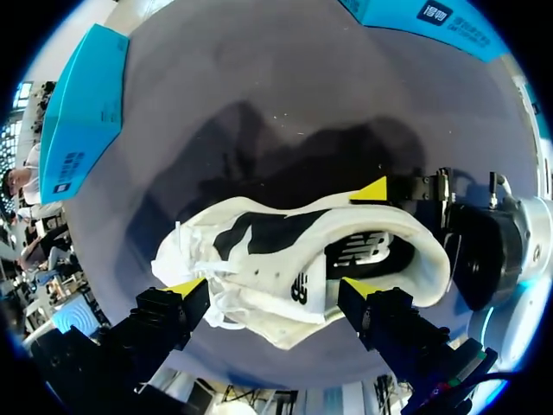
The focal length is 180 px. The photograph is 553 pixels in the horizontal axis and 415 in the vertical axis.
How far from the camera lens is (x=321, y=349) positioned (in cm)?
23.2

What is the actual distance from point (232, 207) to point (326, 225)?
106 mm

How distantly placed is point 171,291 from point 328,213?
0.114 metres

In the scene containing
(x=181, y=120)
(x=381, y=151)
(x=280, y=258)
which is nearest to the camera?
(x=280, y=258)

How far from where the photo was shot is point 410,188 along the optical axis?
0.122 meters

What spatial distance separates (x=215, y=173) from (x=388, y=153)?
0.194m

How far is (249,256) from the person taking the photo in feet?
0.404

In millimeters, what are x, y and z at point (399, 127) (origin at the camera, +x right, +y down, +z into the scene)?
(139, -94, 153)

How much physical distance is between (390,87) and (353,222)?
0.175m

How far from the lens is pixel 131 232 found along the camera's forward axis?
24.7 centimetres

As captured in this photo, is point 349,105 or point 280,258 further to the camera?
point 349,105

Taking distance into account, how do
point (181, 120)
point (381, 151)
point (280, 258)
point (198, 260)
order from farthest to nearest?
1. point (181, 120)
2. point (381, 151)
3. point (198, 260)
4. point (280, 258)

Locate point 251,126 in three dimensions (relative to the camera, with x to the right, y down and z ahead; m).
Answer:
(-0.026, -0.092, 0.181)

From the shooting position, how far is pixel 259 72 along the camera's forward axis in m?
0.165

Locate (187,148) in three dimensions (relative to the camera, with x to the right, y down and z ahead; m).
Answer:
(-0.109, -0.079, 0.198)

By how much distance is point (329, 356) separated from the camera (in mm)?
234

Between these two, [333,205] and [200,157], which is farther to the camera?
[200,157]

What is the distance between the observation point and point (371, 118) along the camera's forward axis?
0.517ft

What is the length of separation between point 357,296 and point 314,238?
0.044 meters

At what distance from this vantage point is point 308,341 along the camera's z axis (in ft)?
0.760

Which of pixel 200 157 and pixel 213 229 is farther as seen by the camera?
pixel 200 157

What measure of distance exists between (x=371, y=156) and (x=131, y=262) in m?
0.423

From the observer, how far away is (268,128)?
179 millimetres
